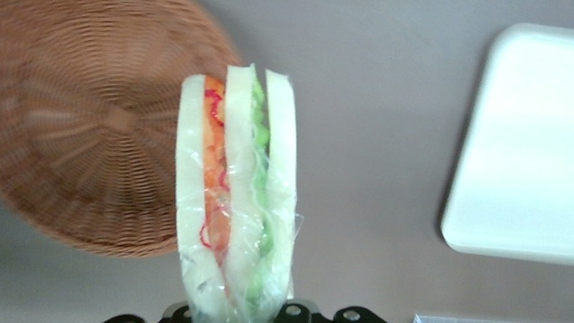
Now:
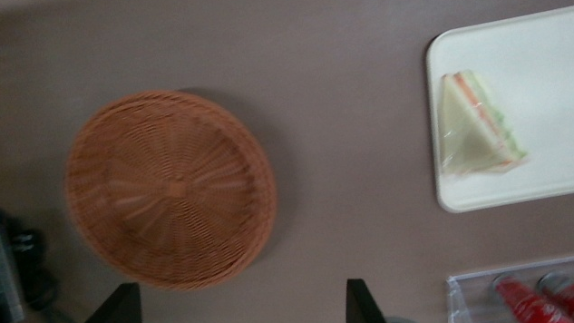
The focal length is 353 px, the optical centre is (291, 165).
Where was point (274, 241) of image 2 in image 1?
hidden
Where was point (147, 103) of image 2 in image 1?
out of view
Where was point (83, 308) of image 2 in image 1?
out of view
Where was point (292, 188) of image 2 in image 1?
hidden
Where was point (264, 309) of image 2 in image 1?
hidden
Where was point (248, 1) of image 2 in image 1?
out of view
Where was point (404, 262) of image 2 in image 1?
[374, 288]
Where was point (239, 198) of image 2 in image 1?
hidden
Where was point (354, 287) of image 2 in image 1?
on the gripper
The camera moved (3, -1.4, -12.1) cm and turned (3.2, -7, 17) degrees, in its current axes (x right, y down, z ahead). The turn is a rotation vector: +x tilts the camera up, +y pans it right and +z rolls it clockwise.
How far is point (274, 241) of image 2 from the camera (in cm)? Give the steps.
Match in image 1: hidden, so can't triangulate
Estimated depth ≈ 54.6 cm
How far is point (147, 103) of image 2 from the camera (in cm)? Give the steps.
Match in image 1: out of view, so can't triangulate
Estimated depth ≈ 46.5 cm
